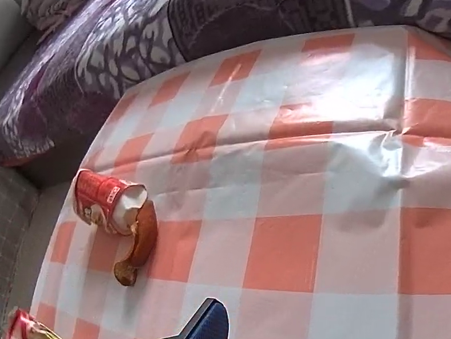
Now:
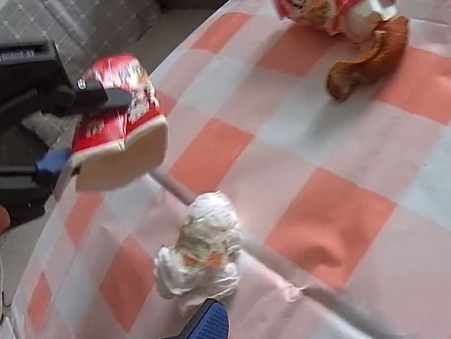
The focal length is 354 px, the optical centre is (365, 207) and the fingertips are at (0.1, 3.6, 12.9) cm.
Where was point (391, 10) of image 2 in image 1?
[142, 195]
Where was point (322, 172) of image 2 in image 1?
out of view
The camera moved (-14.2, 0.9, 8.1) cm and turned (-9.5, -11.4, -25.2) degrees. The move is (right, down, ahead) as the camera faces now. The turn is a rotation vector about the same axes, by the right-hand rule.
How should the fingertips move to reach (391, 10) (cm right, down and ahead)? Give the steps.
Same point in image 1: (142, 195)
Lens distortion: too large to triangulate
Depth by eye: about 24.0 cm
Right of the camera: about 2.0 cm
Down from the camera: about -15.1 cm
From the fingertips = (right, down, depth) - fingertips = (2.0, -15.1, 24.0) - (0.1, 3.6, 12.9) = (1.9, -18.7, 11.1) cm
Between the fingers? no
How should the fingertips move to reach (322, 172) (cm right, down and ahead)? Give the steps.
Same point in image 1: out of view, so can't triangulate
Depth by eye: about 20.5 cm
Right of the camera = (x - centre x) * depth / focal length = (322 - 365) * 20.5 / 354 = -2.5 cm
Down from the camera = (y - centre y) * depth / focal length = (172 - 207) * 20.5 / 354 = -2.0 cm
From the fingertips = (right, down, depth) - fingertips = (-2.5, -2.0, 20.5) - (0.1, 3.6, 12.9) = (-2.6, -5.6, 7.6) cm
Between the fingers? no
